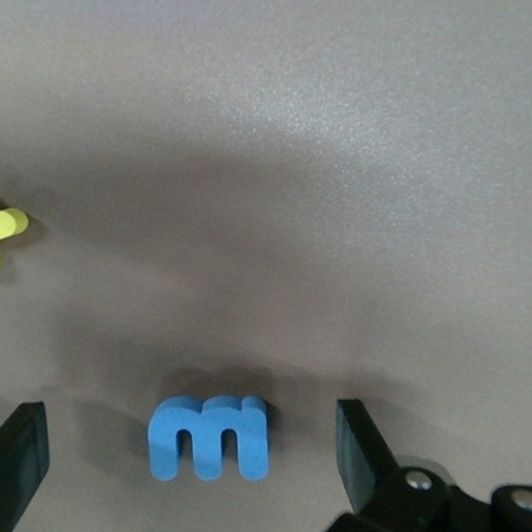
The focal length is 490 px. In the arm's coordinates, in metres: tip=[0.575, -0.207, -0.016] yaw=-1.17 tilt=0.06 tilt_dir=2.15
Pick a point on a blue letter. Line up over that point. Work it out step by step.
Blue letter: pixel (215, 417)
Spot straight below the gripper: (192, 408)
Gap right in the picture: about 0.009 m
Gap up in the picture: about 0.007 m
Picture right, in the arm's axes = (cos(yaw), sin(yaw)) = (cos(-1.17), sin(-1.17)) = (0.390, -0.921)
Picture up, in the arm's axes = (-sin(yaw), cos(yaw)) = (0.921, 0.390)
Move = gap right * picture right + gap up * picture up = 0.009 * (0.390, -0.921) + 0.007 * (0.921, 0.390) = (0.010, -0.006) m
Goal = tip + move = (0.575, -0.207) + (0.010, -0.006) = (0.585, -0.213) m
Distance to move = sqrt(0.010^2 + (-0.006)^2) = 0.012 m
Lined up before moving (within 0.02 m)? 0.012 < 0.02, so yes
